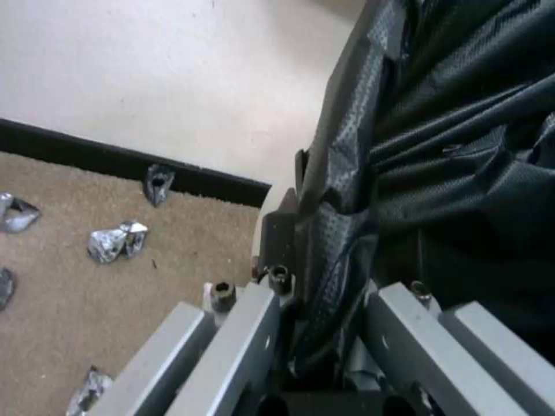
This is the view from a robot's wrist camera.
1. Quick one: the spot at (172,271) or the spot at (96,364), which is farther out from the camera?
the spot at (172,271)
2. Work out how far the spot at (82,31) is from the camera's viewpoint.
0.405 meters
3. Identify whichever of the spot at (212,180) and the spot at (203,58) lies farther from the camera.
the spot at (212,180)
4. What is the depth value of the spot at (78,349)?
0.391 meters
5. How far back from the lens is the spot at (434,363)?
0.069 meters
